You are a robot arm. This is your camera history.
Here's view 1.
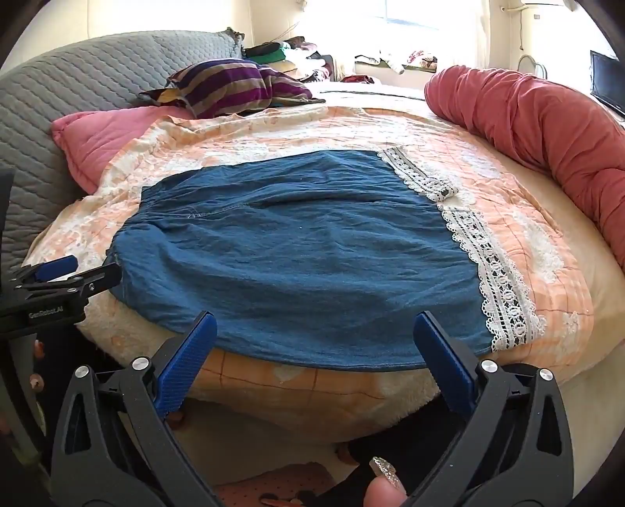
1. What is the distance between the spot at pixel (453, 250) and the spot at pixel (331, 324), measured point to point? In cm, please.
Going straight from the spot at pixel (453, 250) to the spot at pixel (331, 324) covers 15.3 centimetres.
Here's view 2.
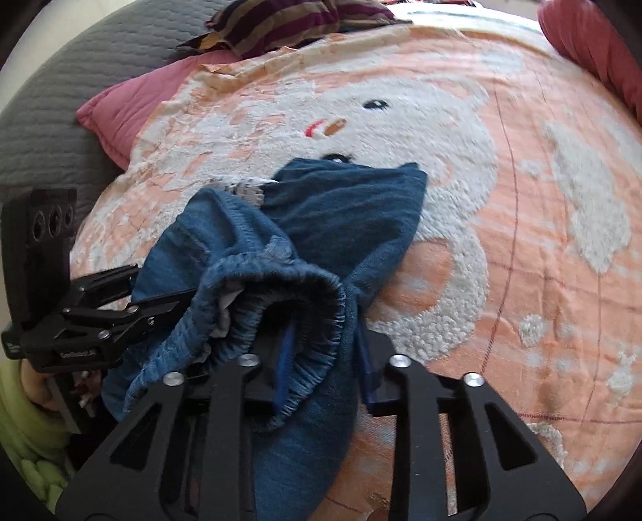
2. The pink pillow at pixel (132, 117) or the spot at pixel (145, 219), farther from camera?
Between the spot at pixel (145, 219) and the pink pillow at pixel (132, 117), the one that lies farther from the camera is the pink pillow at pixel (132, 117).
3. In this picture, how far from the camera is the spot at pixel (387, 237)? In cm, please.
The distance between the lens and the spot at pixel (387, 237) is 12.2 centimetres.
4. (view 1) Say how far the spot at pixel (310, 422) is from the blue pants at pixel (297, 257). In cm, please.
The distance separating the spot at pixel (310, 422) and the blue pants at pixel (297, 257) is roughly 16.6 centimetres.
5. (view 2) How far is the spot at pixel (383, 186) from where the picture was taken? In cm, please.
The range from the camera to the spot at pixel (383, 186) is 13.7 centimetres.
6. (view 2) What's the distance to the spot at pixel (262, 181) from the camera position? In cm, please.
The z-distance from the camera to the spot at pixel (262, 181) is 16.7 centimetres.
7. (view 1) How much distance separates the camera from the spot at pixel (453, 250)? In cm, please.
The distance between the lens and the spot at pixel (453, 250) is 22.5 centimetres.
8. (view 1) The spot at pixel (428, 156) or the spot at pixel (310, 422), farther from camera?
Of the two, the spot at pixel (428, 156) and the spot at pixel (310, 422), the farther is the spot at pixel (428, 156).
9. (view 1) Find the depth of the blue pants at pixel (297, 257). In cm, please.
The distance between the lens and the blue pants at pixel (297, 257) is 23.1 centimetres.
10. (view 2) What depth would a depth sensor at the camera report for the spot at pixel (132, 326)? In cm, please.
The distance between the lens and the spot at pixel (132, 326) is 9.9 centimetres.
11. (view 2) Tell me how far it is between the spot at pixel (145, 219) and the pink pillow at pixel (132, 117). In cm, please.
A string stretched from the spot at pixel (145, 219) to the pink pillow at pixel (132, 117) would measure 39.8 centimetres.
